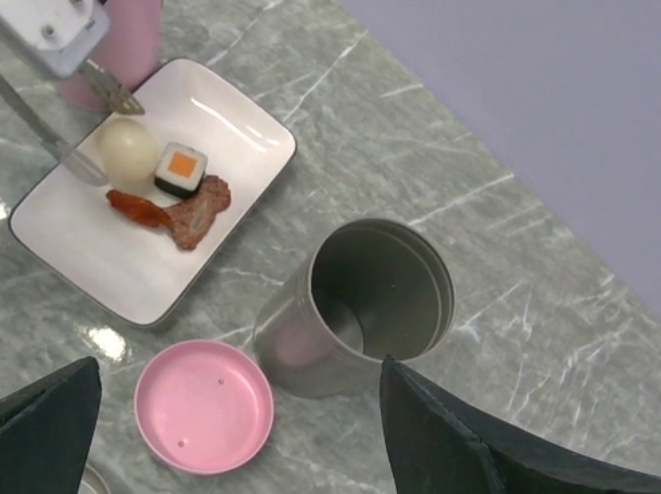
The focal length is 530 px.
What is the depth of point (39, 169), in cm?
47.9
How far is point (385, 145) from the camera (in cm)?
57.8
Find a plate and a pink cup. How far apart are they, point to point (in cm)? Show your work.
Plate: pixel (201, 395), depth ~ 44.5 cm
Pink cup: pixel (128, 51), depth ~ 45.4 cm
Gap across the image ~ 30.4 cm
Depth gap = 45.4 - 44.5 = 0.9 cm
Total distance = sqrt(gap across the image**2 + depth gap**2) = sqrt(30.4**2 + 0.9**2) = 30.4 cm
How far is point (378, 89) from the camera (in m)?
0.600
